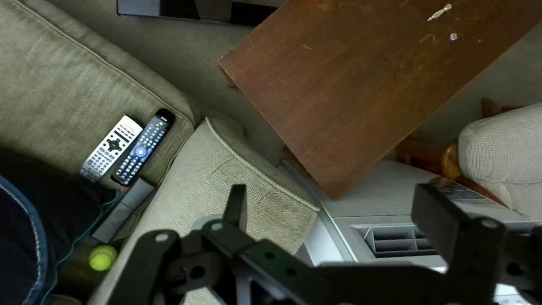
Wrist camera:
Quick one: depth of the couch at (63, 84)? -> 28.0 inches.
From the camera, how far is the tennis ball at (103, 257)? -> 29.7 inches.
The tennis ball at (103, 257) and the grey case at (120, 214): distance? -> 4.3 inches.
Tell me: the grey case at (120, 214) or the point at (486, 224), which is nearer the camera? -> The point at (486, 224).
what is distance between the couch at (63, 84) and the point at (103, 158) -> 7.3 inches.
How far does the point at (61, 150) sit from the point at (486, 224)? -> 33.3 inches.
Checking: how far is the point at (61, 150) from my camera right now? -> 28.9 inches.
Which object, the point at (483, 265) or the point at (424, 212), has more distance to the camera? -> The point at (424, 212).
